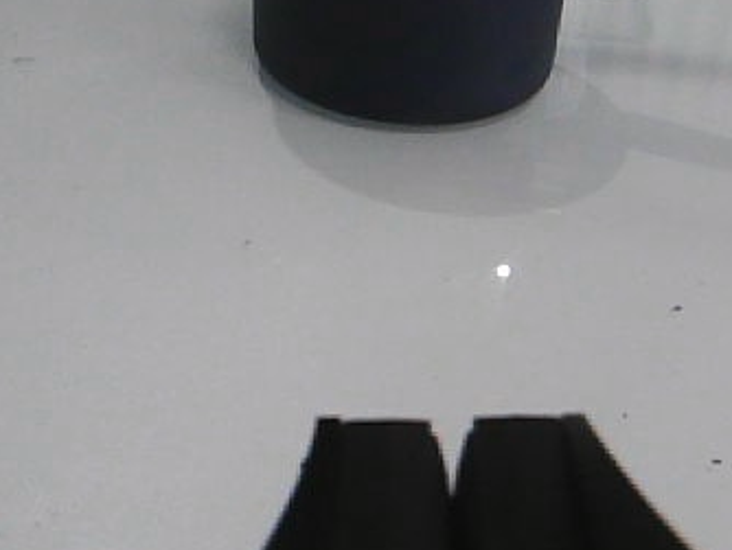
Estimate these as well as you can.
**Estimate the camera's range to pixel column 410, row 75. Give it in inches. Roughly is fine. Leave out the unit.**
20

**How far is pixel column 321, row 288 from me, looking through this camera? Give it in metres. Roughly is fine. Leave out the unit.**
0.42

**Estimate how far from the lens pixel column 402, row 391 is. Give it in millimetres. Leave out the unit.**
374

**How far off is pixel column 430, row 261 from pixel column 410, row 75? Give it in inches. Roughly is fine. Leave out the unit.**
4

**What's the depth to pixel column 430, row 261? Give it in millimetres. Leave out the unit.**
437

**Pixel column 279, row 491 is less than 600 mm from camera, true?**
yep

